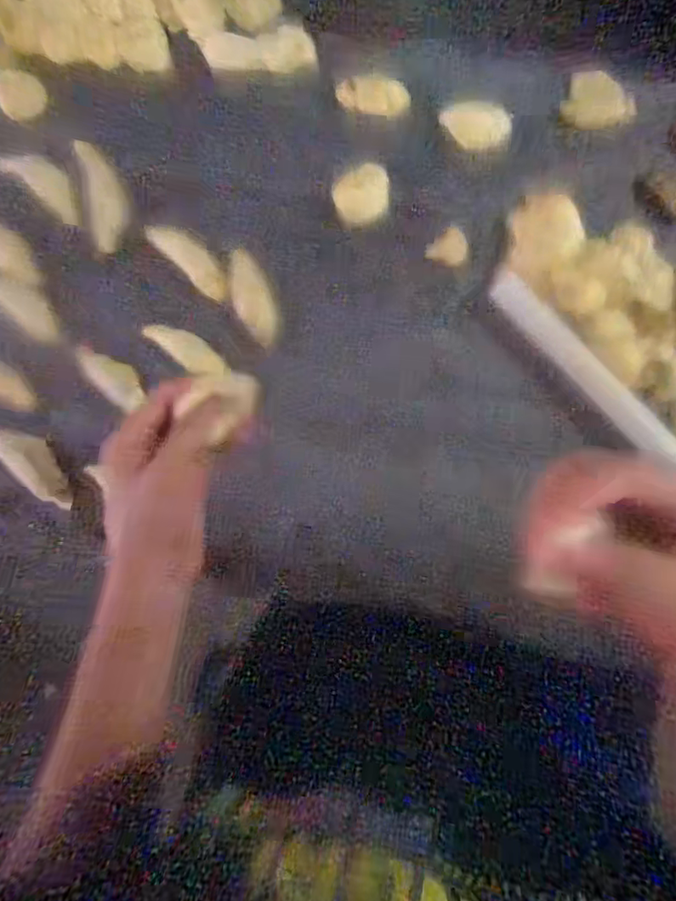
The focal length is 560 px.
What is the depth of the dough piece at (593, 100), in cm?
48.5
